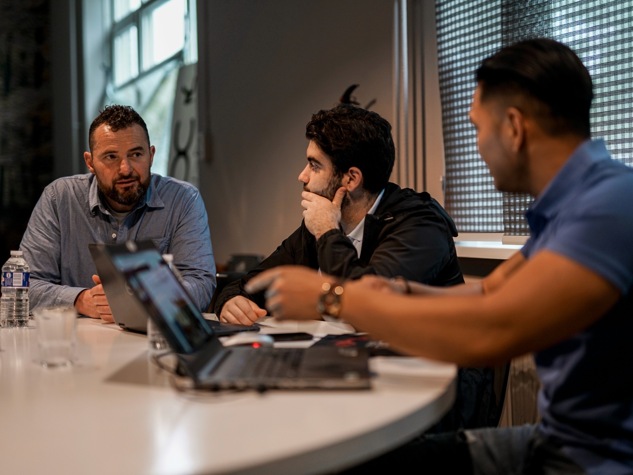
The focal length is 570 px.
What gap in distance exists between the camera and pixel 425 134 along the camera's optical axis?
2.77 metres

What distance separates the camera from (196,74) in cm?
489

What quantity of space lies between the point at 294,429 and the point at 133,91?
6.11 m

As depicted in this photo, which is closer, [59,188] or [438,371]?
[438,371]

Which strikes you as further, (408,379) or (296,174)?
(296,174)

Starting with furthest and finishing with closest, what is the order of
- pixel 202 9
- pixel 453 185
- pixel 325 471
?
pixel 202 9
pixel 453 185
pixel 325 471

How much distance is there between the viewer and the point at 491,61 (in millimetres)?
1048

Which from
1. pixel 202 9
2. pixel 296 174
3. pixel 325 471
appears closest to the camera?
pixel 325 471

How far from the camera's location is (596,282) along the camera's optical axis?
31.6 inches

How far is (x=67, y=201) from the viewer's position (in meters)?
2.22

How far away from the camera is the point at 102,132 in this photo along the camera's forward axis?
225cm

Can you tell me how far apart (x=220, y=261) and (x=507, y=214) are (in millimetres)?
2912

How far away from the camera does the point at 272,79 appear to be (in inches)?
154

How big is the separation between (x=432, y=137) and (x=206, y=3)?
9.21ft

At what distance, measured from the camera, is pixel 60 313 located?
1131 millimetres

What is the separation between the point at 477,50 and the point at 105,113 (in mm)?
1569

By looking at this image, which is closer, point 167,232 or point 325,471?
point 325,471

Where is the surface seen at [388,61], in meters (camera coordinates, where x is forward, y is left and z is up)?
(2.88, -0.36, 0.88)

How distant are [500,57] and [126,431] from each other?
867 mm

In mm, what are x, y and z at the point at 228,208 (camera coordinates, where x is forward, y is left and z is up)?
(4567, 701, 233)

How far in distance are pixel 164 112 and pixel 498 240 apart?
4037 millimetres

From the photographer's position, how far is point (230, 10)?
4371 mm

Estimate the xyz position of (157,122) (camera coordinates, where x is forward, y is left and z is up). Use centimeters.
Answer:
(569, 157, 114)
